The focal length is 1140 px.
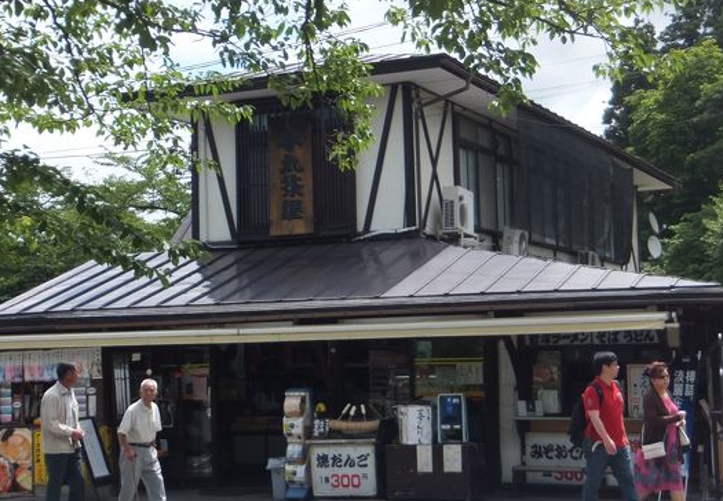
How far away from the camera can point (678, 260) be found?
37355 millimetres

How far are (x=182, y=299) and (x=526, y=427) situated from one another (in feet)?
17.3

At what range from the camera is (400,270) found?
16495mm

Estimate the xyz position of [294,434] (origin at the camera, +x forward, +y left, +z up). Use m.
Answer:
(15.33, 0.91, -2.48)

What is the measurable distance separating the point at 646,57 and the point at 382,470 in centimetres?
681

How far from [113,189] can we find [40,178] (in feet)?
84.8

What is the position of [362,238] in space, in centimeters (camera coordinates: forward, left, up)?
(1818, -2, 19)

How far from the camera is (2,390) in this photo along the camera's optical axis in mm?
17200

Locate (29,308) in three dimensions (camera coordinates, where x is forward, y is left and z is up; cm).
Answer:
(1718, 503, -89)

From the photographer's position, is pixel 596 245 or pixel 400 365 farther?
pixel 596 245

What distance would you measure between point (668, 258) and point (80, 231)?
30191mm

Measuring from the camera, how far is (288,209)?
737 inches

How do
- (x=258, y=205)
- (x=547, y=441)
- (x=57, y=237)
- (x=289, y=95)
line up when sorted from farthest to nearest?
(x=258, y=205), (x=547, y=441), (x=289, y=95), (x=57, y=237)

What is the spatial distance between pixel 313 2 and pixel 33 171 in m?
3.37

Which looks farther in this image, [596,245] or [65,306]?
[596,245]

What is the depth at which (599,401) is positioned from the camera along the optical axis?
11926 mm

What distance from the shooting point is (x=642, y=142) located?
4116 cm

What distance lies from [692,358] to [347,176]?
6.27m

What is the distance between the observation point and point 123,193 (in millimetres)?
35584

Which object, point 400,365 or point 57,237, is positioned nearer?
point 57,237

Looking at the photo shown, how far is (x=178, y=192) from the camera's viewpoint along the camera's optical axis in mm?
36053

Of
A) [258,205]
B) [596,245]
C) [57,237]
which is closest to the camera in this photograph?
[57,237]

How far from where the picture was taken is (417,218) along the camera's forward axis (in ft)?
58.7
